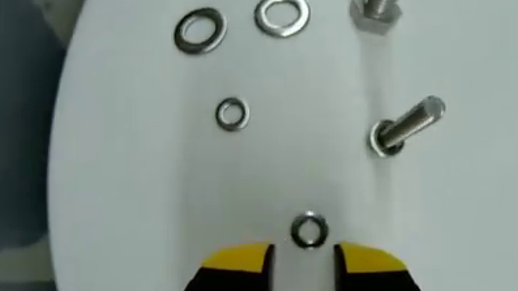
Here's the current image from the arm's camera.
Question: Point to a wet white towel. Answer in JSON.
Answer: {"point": null}

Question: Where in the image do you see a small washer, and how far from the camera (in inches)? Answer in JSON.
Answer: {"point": [311, 229], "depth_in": 5.2}

